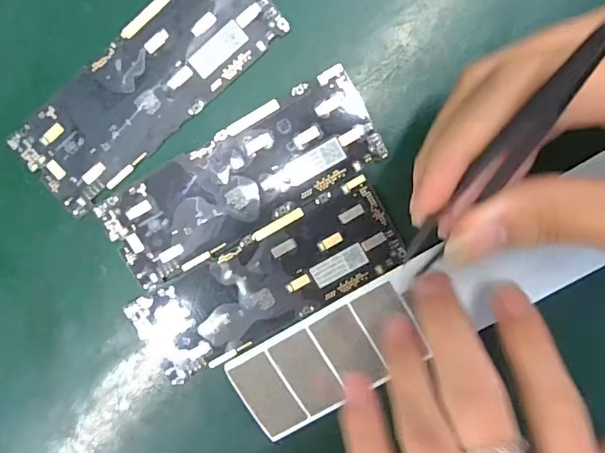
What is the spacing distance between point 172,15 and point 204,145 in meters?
0.055

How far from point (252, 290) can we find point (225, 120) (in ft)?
0.250

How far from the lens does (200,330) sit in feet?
0.737

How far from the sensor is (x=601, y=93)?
12.3 centimetres

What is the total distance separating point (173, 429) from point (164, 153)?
0.133 m

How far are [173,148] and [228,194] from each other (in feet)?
0.102

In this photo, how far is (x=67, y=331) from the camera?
0.751 ft

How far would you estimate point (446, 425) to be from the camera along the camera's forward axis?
0.541 ft

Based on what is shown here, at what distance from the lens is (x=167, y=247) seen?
0.219 metres

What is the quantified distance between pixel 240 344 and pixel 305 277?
44mm

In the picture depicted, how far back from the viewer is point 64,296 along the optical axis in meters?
0.226

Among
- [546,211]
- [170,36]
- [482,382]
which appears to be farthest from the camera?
[170,36]

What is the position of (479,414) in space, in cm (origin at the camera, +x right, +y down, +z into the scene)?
(5.9, 6.2, 16.2)

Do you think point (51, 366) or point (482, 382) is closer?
point (482, 382)

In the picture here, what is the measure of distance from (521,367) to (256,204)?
0.124m

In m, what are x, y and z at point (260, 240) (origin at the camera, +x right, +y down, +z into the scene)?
(-0.019, 0.006, 0.217)

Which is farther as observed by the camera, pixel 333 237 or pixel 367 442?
pixel 333 237

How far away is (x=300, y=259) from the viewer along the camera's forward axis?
21.9 centimetres

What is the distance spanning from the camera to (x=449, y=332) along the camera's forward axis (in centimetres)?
17.6

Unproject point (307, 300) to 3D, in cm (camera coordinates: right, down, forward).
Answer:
(0.2, 3.4, 22.2)

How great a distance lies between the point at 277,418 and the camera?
233 mm

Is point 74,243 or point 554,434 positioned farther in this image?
point 74,243

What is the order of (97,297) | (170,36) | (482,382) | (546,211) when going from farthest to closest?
(97,297) → (170,36) → (482,382) → (546,211)
